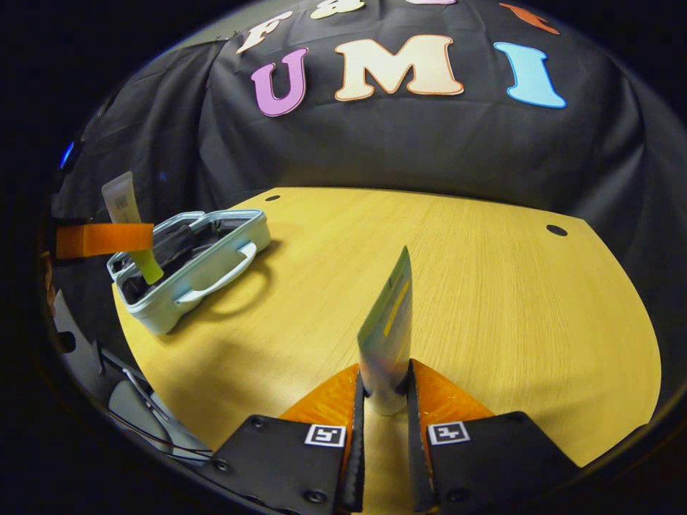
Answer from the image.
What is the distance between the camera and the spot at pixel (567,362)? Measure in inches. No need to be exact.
5 inches, roughly.
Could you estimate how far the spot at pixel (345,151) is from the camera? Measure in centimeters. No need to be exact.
It's 67 centimeters away.
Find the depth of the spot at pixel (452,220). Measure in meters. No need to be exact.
0.47 meters or so.
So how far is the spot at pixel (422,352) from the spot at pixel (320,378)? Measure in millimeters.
approx 114 millimeters
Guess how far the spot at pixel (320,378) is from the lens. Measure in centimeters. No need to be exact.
Roughly 21 centimeters from the viewpoint.
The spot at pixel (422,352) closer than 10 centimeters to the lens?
No.
